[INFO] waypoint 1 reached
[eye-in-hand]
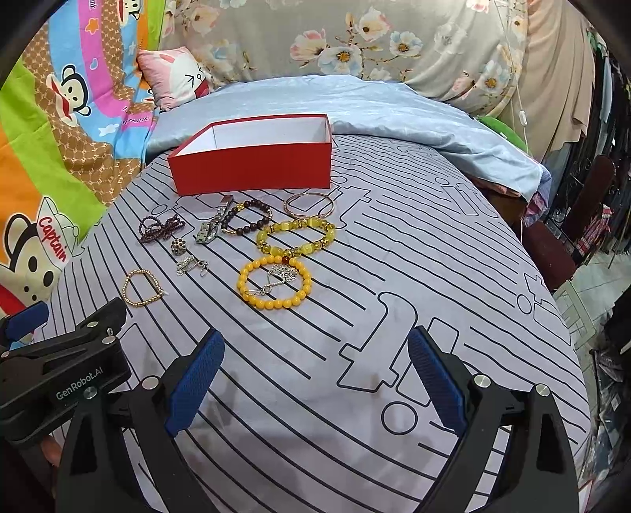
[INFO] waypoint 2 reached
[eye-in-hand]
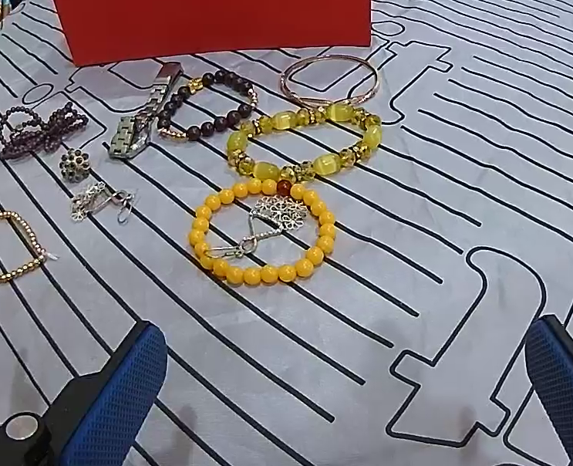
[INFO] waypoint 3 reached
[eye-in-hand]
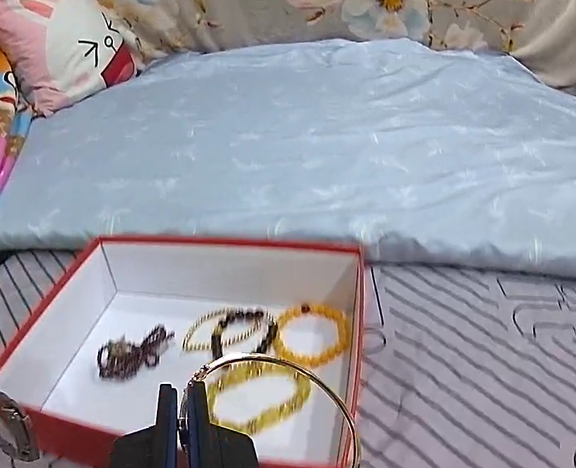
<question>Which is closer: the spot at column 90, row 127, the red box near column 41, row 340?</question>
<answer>the red box near column 41, row 340</answer>
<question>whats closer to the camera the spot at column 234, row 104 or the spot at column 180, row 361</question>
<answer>The nearer one is the spot at column 180, row 361.</answer>
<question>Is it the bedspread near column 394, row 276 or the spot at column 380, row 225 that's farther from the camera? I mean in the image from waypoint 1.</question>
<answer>I think the spot at column 380, row 225.</answer>
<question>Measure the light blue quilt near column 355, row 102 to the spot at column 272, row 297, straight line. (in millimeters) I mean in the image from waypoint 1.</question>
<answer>I'd say 693 mm.</answer>
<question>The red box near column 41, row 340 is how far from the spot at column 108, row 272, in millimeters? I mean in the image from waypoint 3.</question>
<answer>Somewhere around 108 mm.</answer>
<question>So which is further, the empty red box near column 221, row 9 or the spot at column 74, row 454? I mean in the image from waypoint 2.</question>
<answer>the empty red box near column 221, row 9</answer>
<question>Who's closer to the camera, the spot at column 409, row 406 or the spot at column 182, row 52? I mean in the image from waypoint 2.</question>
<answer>The spot at column 409, row 406, I think.</answer>
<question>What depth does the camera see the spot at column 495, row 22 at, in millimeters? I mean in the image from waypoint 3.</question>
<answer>I'd estimate 937 mm.</answer>
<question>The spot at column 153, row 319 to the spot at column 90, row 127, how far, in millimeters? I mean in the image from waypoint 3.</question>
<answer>488 mm or so.</answer>
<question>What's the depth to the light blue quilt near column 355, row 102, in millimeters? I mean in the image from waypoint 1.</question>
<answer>Depth: 627 mm.</answer>
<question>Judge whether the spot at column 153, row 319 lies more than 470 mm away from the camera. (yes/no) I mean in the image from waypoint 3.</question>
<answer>No.</answer>
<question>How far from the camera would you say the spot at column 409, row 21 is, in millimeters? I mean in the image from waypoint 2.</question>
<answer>Around 326 mm.</answer>
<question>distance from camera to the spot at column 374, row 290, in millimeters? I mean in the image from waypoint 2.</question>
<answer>Looks like 193 mm.</answer>
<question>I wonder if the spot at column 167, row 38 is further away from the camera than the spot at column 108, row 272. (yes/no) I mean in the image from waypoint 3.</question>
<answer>Yes.</answer>
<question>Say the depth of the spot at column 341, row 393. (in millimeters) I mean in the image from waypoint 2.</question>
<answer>I'd estimate 166 mm.</answer>
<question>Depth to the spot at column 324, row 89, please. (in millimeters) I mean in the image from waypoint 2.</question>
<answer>280 mm.</answer>
